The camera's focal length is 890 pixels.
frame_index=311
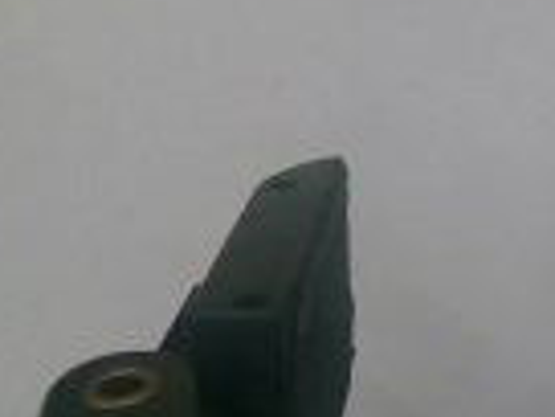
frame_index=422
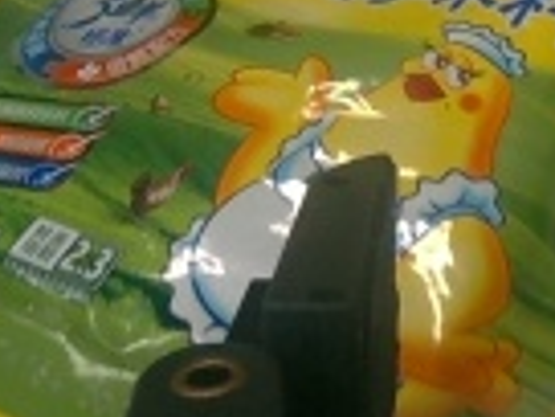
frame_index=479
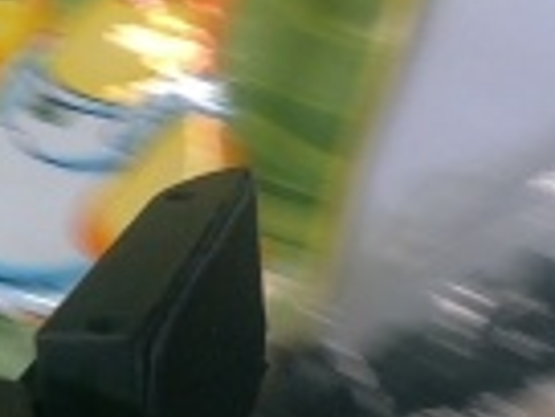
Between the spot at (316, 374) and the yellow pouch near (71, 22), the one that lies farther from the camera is the yellow pouch near (71, 22).
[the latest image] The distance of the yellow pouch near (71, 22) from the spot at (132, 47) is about 13 millimetres.
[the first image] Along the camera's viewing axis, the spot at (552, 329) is 152 millimetres out.
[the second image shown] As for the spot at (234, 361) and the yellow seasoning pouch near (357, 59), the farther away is the yellow seasoning pouch near (357, 59).
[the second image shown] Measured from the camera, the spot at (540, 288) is 147 millimetres away.
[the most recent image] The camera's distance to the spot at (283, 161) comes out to 156 millimetres.
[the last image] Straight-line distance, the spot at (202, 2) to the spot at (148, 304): 98 millimetres.
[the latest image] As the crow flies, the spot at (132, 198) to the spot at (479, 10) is 76 millimetres.
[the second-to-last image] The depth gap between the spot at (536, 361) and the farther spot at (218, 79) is 27 millimetres.
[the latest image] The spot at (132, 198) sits 149 millimetres from the camera.
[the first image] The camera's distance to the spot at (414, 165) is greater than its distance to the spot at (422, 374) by 27 millimetres.
